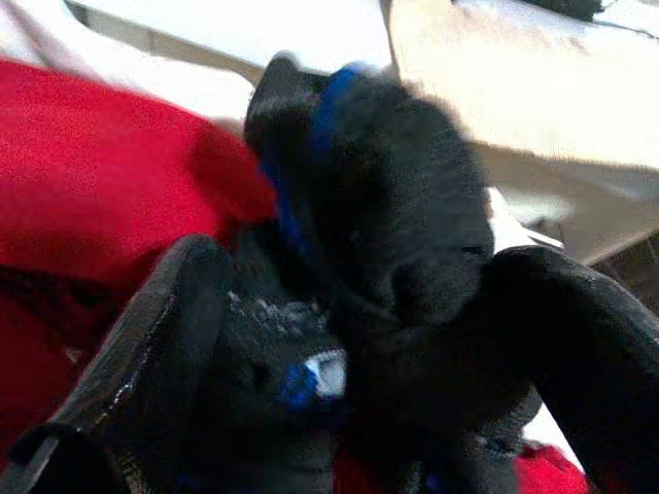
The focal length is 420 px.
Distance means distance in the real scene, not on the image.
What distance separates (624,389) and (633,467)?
1.1 centimetres

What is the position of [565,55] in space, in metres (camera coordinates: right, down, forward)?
(0.258, -0.200, 0.442)

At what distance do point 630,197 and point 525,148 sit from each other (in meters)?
0.106

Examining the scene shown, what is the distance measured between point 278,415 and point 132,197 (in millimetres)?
80

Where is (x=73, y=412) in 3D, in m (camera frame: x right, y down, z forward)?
(-0.033, 0.022, 0.053)

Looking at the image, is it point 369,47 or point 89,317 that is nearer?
point 89,317

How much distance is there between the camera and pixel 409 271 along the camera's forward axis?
0.271ft

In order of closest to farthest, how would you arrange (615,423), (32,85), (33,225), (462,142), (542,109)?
(615,423) → (462,142) → (33,225) → (32,85) → (542,109)

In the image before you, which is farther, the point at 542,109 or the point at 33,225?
the point at 542,109

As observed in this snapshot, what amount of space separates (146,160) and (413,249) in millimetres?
103

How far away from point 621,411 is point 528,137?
24.9 cm

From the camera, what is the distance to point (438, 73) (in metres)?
0.302

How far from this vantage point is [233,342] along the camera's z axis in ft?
0.320

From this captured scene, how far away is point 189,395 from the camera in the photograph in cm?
7.3

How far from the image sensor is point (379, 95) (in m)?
0.083

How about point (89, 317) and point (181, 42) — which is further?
point (181, 42)

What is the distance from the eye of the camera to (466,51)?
359 millimetres

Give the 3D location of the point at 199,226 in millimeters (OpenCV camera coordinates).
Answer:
(-41, -5, 134)

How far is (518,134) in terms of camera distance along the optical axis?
27.3 cm

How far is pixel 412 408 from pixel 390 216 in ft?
0.154

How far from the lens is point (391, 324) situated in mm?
91

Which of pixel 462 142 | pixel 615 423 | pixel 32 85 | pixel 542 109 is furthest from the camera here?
pixel 542 109

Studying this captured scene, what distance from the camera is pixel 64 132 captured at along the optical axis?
0.445 feet
